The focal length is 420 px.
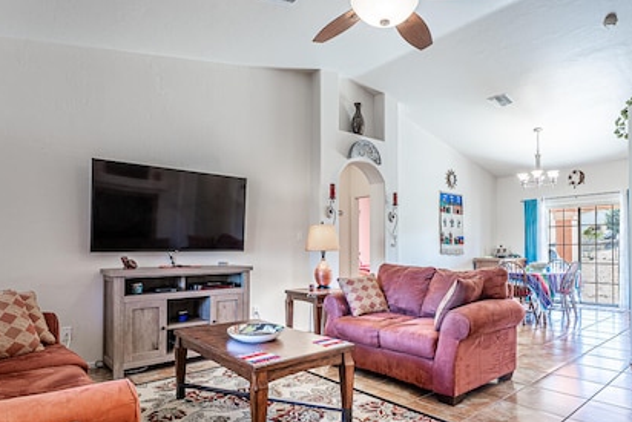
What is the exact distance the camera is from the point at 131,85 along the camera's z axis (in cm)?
431

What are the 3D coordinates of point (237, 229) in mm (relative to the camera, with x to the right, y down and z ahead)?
(-811, 218, 4674)

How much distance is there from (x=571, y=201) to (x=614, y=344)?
3.72 meters

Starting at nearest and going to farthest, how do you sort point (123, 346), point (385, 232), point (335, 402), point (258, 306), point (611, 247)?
point (335, 402) < point (123, 346) < point (258, 306) < point (385, 232) < point (611, 247)

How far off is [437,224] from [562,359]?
3399mm

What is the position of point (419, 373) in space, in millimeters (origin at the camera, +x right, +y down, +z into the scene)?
(769, 1198, 2917)

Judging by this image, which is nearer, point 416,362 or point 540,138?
point 416,362

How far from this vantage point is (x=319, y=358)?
2327 millimetres

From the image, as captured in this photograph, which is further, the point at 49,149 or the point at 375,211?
the point at 375,211

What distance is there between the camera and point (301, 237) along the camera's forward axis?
5.19 metres

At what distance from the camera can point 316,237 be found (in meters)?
4.52

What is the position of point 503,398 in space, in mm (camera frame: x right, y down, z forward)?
(1376, 1368, 2803)

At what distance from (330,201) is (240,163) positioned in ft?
3.67

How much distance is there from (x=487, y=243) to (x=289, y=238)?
4.80 m

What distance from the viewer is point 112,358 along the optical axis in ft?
12.0

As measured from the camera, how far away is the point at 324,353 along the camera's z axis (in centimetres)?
235

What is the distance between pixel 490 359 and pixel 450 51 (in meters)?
3.21

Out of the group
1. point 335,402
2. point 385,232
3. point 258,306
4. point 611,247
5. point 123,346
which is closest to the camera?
point 335,402

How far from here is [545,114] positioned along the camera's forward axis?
537cm

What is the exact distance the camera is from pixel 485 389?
3.00 m

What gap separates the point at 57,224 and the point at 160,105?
1442 millimetres

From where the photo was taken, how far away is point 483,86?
16.4 ft
